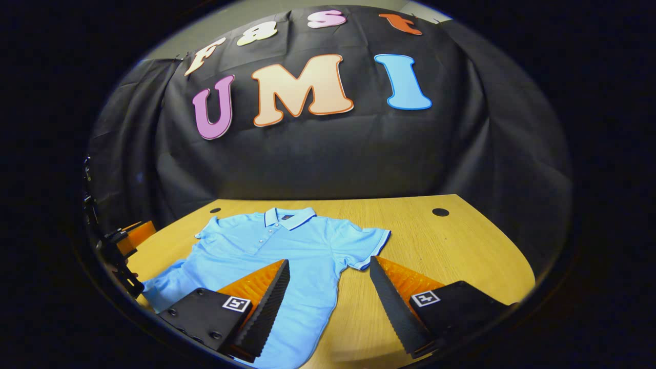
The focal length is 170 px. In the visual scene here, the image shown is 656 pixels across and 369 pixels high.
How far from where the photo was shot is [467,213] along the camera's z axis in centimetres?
35.0

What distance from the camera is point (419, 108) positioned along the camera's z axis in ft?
1.434

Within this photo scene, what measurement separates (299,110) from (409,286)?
1.904 ft

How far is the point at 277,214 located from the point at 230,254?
0.235 meters

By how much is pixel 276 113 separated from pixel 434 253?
0.645 m

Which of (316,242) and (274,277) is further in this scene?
(316,242)

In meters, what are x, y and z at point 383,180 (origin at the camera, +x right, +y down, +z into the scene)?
(0.191, -0.033, 0.553)

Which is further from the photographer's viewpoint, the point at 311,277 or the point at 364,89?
the point at 364,89

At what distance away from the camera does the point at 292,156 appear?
0.561 metres

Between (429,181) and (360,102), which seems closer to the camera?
(360,102)

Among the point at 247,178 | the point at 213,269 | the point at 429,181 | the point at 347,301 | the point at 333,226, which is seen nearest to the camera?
the point at 347,301

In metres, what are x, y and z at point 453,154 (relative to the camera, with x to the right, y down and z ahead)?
(0.474, -0.148, 0.477)

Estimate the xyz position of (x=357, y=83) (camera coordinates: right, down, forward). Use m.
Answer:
(0.097, -0.402, 0.441)

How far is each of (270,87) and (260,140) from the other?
236mm

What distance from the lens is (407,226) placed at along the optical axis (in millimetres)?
360

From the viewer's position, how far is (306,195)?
62.0cm

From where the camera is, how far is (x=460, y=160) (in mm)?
480

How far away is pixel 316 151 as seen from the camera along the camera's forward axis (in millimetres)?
545

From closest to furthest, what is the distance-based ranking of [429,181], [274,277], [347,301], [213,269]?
[274,277] < [347,301] < [213,269] < [429,181]

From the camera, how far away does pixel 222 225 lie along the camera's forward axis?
45.0cm

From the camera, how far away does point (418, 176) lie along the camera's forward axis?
527mm

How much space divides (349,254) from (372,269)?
16.7cm

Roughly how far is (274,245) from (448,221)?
44.0cm
